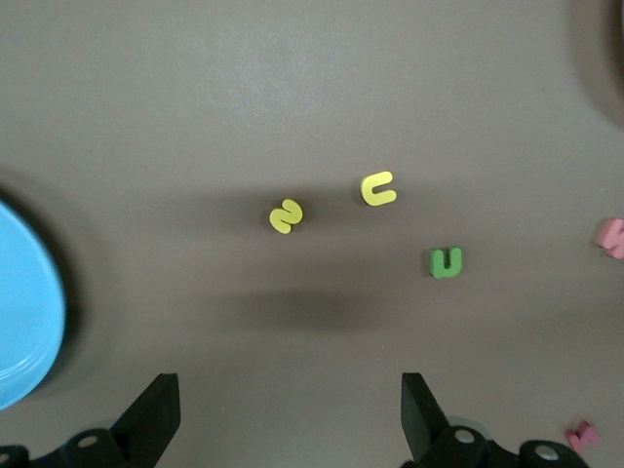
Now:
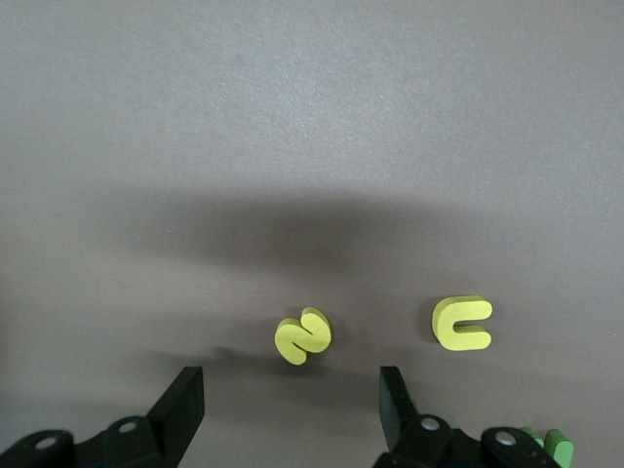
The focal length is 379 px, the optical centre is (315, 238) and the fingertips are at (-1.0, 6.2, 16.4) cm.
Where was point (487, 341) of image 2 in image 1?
[394, 195]
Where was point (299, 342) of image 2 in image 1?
[284, 218]
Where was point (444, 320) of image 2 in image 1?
[365, 187]
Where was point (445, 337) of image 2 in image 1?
[369, 198]
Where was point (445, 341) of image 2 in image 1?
[369, 201]
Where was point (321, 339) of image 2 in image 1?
[297, 215]
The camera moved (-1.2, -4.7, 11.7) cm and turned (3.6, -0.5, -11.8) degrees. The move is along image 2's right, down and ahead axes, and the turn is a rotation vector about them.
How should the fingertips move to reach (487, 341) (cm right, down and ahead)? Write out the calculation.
Match in image 1: (394, 195)
Lens distortion: small
With the camera's turn undone = (394, 195) rotated by (-3.6, 0.5, 11.8) degrees = (402, 236)
Parallax in y = 236 − 341 = -105 px
Pixels from centre = 236 − 238 = -2 px
Depth = (focal length × move down − pixels from centre × move ahead) / parallax = (379 × (-4.7) − (-2) × 11.7) / (-105) = (-1781.3 − (-23.4)) / (-105) = -1757.9 / (-105) = 16.7 cm
Right of the camera = (x − centre x) × depth / focal length = (487 − 315) × 16.7 / 379 = 7.6 cm
Down from the camera = (y − centre y) × depth / focal length = (341 − 238) × 16.7 / 379 = 4.5 cm
From the fingertips = (right, down, depth) − fingertips = (7.6, 4.5, 16.7) − (-1.0, 6.2, 16.4) = (8.6, -1.7, 0.3) cm
Between the fingers? no
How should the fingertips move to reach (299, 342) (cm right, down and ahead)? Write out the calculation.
Match in image 1: (284, 218)
Lens distortion: small
With the camera's turn undone = (284, 218) rotated by (-3.6, 0.5, 11.8) degrees = (290, 236)
Parallax in y = 236 − 342 = -106 px
Pixels from centre = 236 − 238 = -2 px
Depth = (focal length × move down − pixels from centre × move ahead) / parallax = (379 × (-4.7) − (-2) × 11.7) / (-106) = (-1781.3 − (-23.4)) / (-106) = -1757.9 / (-106) = 16.6 cm
Right of the camera = (x − centre x) × depth / focal length = (299 − 315) × 16.6 / 379 = -0.7 cm
Down from the camera = (y − centre y) × depth / focal length = (342 − 238) × 16.6 / 379 = 4.6 cm
From the fingertips = (right, down, depth) − fingertips = (-0.7, 4.6, 16.6) − (-1.0, 6.2, 16.4) = (0.3, -1.6, 0.2) cm
Between the fingers? maybe
